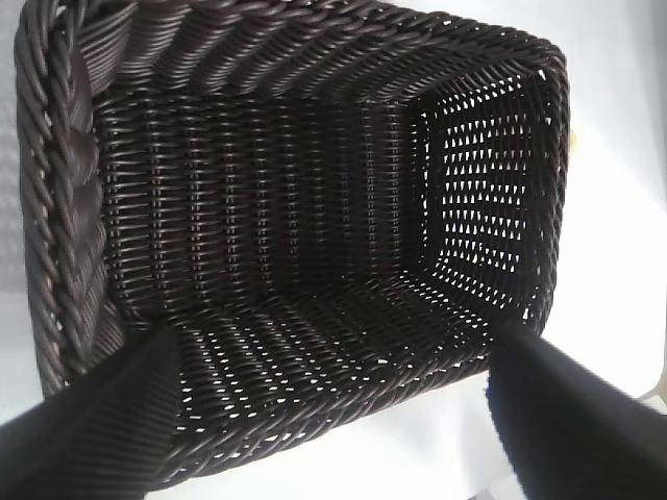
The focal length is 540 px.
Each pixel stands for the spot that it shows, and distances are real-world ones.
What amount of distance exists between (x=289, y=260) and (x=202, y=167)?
7.7 cm

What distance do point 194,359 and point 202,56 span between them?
0.464ft

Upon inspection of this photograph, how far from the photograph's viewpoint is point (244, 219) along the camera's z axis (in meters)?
0.31

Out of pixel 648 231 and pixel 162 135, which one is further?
pixel 648 231

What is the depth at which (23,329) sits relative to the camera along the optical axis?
27.0cm

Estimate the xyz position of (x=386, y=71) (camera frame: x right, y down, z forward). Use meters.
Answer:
(0.024, -0.087, 0.285)

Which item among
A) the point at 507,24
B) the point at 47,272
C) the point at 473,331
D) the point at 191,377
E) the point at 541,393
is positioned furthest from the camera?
the point at 507,24

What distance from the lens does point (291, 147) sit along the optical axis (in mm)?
324

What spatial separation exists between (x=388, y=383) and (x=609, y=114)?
1.453 ft

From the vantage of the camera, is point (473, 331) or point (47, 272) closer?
point (47, 272)

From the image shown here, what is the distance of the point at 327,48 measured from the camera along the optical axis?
0.24 meters

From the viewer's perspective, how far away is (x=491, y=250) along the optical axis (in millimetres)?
346

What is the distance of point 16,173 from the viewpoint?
258 millimetres

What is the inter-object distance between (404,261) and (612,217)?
0.34 metres

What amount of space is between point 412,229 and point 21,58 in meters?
0.27

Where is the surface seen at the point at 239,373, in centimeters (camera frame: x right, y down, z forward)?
(-4.8, 6.5, 25.5)

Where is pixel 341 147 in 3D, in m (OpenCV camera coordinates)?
(0.001, -0.056, 0.342)

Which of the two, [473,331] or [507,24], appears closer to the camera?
[473,331]

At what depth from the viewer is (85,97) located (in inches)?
8.04

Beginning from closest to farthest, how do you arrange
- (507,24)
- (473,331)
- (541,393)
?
1. (541,393)
2. (473,331)
3. (507,24)

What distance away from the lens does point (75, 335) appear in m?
0.18

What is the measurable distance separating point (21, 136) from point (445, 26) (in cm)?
18.0

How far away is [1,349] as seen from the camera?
265 mm
